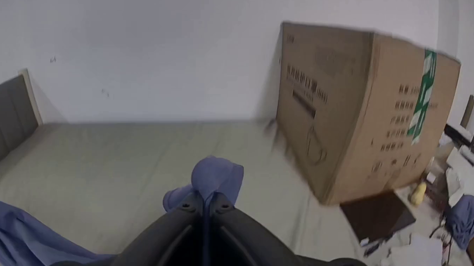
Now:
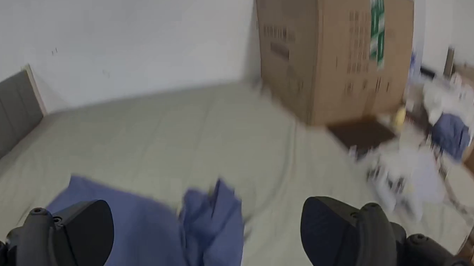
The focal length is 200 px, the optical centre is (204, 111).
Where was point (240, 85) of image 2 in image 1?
[253, 127]
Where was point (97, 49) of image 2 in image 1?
[98, 65]
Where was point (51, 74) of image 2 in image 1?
[49, 83]
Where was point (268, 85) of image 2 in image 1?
[283, 133]
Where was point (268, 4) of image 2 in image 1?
[298, 41]
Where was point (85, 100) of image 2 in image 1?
[82, 116]
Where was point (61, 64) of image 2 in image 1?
[59, 74]
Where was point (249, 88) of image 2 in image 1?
[262, 133]
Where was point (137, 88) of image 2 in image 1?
[137, 114]
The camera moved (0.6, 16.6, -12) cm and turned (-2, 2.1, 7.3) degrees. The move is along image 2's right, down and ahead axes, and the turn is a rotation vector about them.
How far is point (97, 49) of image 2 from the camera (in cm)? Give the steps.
Same point in image 1: (98, 65)
Lens distortion: too large to triangulate
Depth by eye ≈ 105.1 cm
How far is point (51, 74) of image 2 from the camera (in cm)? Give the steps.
Same point in image 1: (49, 83)
Lens distortion: too large to triangulate
Depth by eye ≈ 108.3 cm
